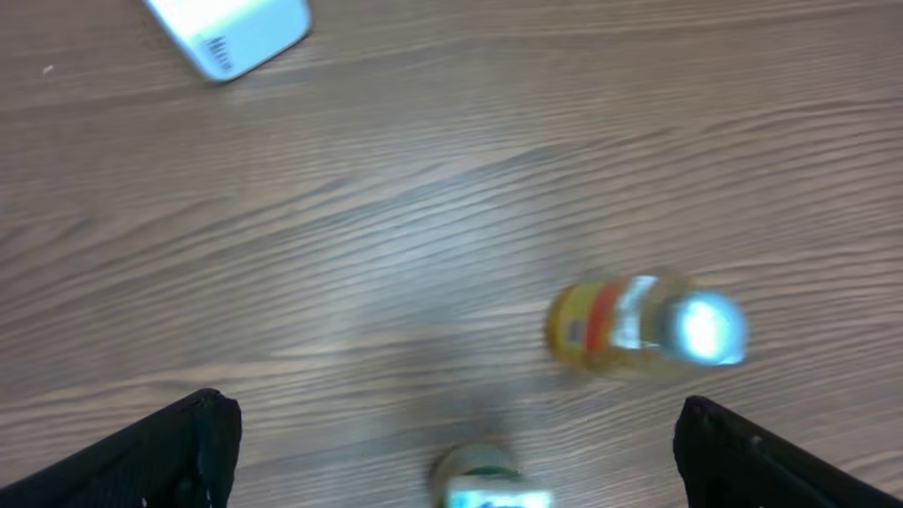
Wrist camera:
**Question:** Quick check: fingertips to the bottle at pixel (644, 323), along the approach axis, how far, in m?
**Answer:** 0.105 metres

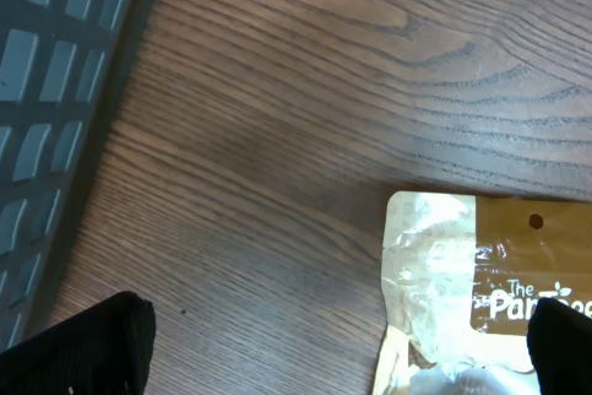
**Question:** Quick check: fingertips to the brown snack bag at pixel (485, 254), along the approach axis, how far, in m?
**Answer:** 0.084 metres

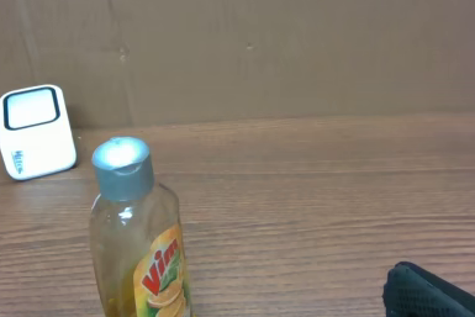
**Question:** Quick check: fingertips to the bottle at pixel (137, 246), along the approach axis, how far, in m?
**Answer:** 0.100 metres

